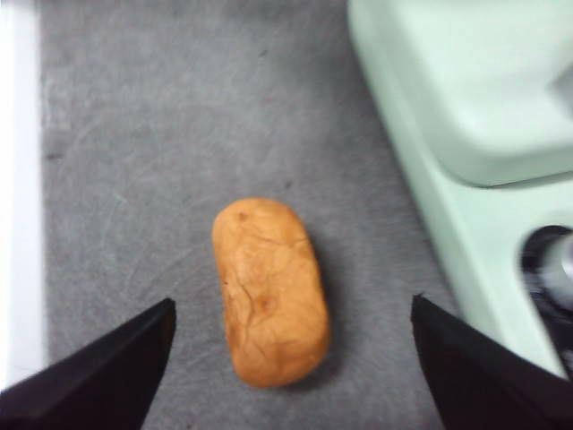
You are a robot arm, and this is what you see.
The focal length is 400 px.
more remote of point 209,355 and the potato located at 270,290: Point 209,355.
point 537,107 z distance from camera: 18.5 cm.
camera range to point 492,264: 18.5 cm.
measured distance point 537,107 to the potato located at 270,290: 14.7 cm.
